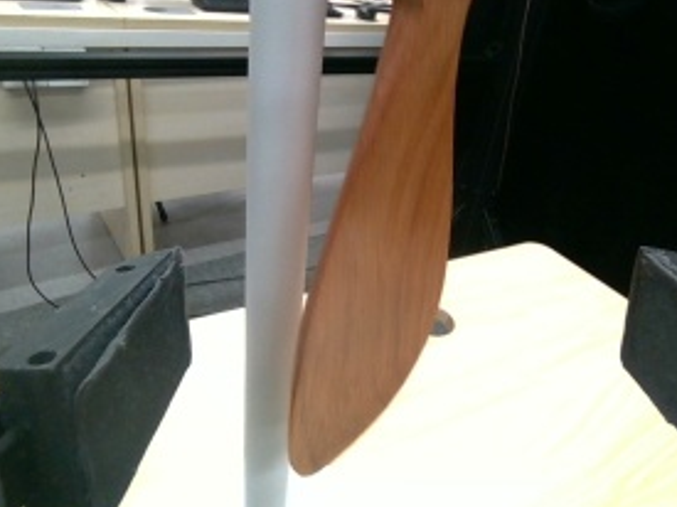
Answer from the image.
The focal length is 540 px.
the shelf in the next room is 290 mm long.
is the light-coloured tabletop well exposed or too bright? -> too bright, partly washed out
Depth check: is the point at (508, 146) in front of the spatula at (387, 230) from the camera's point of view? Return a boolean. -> false
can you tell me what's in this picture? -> a flat wooden utensil hangs beside a pale grey pole above a light wood table, with dark gripper jaws at either side and desks in the background.
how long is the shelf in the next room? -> 290 mm
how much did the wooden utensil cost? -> can't tell from the photo
